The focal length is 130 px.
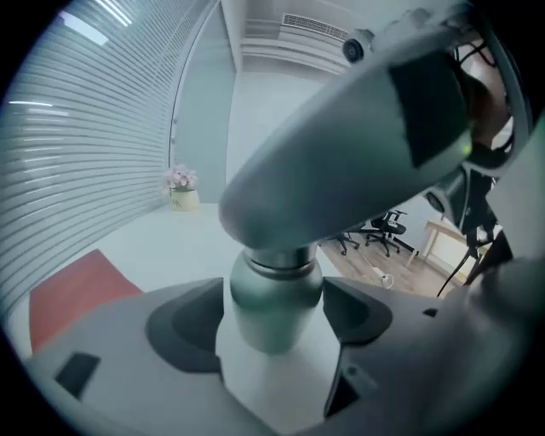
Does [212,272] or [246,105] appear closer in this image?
[212,272]

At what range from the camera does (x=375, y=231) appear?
224.8 cm

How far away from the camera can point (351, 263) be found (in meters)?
1.477

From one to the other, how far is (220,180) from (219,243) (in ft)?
4.324

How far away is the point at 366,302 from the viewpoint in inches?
1.43

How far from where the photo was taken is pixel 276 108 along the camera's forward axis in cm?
152.3

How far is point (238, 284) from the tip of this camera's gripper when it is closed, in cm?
6.0

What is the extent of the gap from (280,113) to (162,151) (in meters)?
1.720

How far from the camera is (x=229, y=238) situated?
1.013 feet

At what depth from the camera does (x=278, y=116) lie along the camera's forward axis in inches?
61.42

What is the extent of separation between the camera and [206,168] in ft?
3.319

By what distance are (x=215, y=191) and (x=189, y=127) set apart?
2.374 feet

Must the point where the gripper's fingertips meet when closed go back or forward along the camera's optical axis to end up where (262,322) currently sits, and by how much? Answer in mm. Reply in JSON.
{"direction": "back", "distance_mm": 52}

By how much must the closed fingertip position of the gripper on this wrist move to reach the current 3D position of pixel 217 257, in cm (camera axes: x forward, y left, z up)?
(12.6, 11.8, -2.8)

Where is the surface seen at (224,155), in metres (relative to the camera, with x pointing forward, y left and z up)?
(1.427, 0.597, 0.751)

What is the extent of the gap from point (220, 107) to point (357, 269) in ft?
7.926

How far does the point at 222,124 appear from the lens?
1198mm

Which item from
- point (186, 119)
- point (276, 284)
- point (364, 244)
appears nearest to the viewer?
point (276, 284)

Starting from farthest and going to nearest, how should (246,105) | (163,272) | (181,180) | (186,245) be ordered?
(246,105)
(181,180)
(186,245)
(163,272)

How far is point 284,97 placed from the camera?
1501 millimetres

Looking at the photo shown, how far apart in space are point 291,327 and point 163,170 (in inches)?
30.10

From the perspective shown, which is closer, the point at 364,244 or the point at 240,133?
the point at 240,133

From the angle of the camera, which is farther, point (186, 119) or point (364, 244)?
point (364, 244)

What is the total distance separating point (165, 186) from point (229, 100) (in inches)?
62.67

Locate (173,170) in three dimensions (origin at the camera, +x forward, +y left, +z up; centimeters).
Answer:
(39.2, 37.1, 17.1)

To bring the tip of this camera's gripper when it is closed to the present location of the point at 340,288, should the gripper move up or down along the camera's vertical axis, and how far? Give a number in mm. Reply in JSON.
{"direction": "up", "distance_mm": 19}

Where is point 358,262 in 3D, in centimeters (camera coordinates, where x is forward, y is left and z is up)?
(149.0, -114.1, -62.0)
